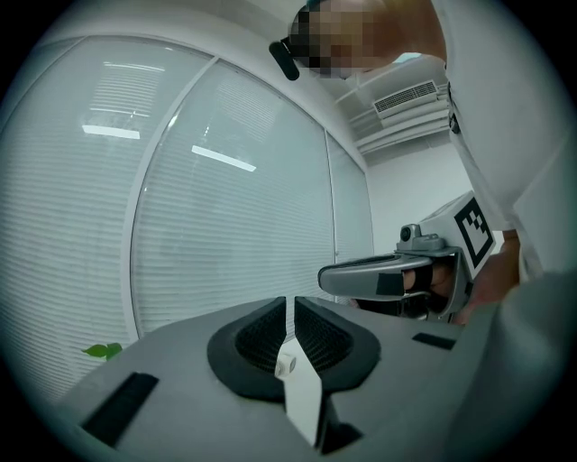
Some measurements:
1. From where the camera stands, is pixel (243, 147) or pixel (312, 248) closer?
Pixel (243, 147).
2. Depth of pixel (315, 165) from the viewer?
91.9 cm.
3. how far is pixel (381, 231) from pixel (243, 147) in real life
173.6 cm.
4. Pick the nearer of pixel (343, 125) and pixel (173, 291).
Pixel (173, 291).
